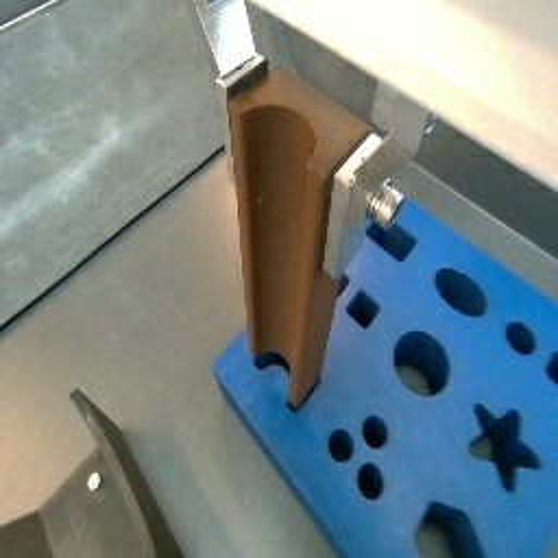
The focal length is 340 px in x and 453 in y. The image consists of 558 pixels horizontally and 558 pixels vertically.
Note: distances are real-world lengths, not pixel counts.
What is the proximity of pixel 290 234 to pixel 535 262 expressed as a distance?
32.6cm

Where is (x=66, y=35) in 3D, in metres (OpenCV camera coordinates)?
(-0.243, -0.215, 0.397)

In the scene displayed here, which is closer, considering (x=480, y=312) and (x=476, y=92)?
(x=476, y=92)

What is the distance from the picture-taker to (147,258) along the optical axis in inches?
15.61

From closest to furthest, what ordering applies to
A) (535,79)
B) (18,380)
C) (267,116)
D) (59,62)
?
1. (535,79)
2. (267,116)
3. (18,380)
4. (59,62)

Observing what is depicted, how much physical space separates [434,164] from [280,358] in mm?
276

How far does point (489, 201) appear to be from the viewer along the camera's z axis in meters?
0.381

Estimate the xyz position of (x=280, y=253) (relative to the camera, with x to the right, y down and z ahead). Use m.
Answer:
(0.004, -0.009, 0.168)

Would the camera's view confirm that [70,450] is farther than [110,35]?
No

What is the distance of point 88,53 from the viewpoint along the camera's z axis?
406mm

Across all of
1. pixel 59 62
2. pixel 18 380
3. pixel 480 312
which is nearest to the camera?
pixel 480 312

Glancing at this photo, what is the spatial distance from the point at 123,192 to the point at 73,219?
61mm

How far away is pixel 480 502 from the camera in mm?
216

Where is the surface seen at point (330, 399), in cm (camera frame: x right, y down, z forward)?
(4.3, 6.8, 25.5)

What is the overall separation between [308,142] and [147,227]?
33.8cm

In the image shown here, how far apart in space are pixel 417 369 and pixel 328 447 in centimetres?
11.4

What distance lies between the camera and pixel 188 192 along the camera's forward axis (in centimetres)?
43.8

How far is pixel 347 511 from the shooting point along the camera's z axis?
0.726ft

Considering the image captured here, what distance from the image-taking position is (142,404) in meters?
0.317

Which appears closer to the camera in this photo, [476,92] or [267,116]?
[476,92]

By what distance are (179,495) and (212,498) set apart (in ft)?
0.091

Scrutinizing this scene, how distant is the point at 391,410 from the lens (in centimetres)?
24.7

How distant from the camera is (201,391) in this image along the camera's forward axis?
0.318 m
